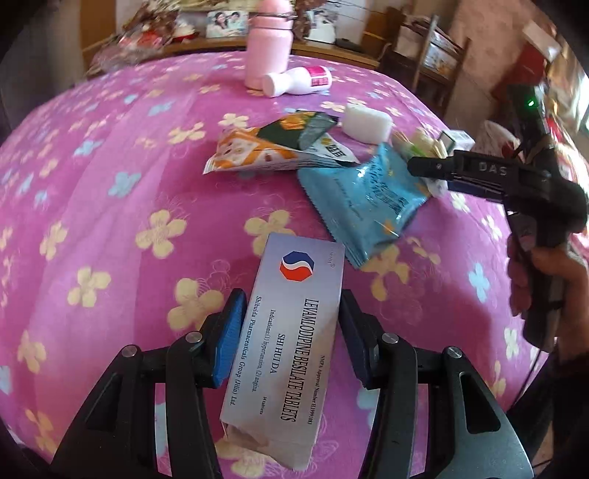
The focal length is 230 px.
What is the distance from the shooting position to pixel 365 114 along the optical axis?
0.743 ft

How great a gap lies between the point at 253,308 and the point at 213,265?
2.07 inches

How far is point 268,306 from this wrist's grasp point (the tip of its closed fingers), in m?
0.028

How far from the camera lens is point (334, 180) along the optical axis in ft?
0.541

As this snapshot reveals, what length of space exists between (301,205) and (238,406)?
0.148 metres

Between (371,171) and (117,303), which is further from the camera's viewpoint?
(371,171)

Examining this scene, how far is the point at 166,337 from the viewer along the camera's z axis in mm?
112

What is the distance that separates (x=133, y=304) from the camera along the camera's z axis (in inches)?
4.59

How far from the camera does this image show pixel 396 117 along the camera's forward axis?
340 mm

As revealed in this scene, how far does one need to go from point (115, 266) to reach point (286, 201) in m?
0.143

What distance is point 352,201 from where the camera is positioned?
0.156 meters

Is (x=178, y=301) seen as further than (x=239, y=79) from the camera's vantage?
No

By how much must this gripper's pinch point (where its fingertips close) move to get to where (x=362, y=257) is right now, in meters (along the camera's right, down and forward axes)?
(0.049, -0.023, 0.021)

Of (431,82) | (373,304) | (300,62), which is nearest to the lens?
(373,304)

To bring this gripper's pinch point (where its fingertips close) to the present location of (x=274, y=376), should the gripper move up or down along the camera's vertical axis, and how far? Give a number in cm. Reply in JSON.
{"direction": "down", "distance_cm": 2.4}

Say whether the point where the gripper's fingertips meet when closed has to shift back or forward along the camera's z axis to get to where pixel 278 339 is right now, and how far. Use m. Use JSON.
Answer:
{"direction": "back", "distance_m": 0.035}

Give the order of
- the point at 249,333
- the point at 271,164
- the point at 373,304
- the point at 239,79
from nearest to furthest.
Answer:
1. the point at 249,333
2. the point at 373,304
3. the point at 271,164
4. the point at 239,79

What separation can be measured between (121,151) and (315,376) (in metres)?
0.283

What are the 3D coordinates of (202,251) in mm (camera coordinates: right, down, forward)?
(-60, 7, 146)

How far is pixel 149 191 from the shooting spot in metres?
0.166

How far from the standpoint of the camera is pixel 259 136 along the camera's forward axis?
0.171 m

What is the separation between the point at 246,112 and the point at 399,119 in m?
0.271

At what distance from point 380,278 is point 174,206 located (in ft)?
0.549

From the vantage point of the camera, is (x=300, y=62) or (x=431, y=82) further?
(x=431, y=82)

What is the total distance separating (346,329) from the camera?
3.83 inches

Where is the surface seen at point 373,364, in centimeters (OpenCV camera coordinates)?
(2.8, 4.3, 6.6)

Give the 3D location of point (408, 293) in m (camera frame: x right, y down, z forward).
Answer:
(0.088, 0.039, 0.151)
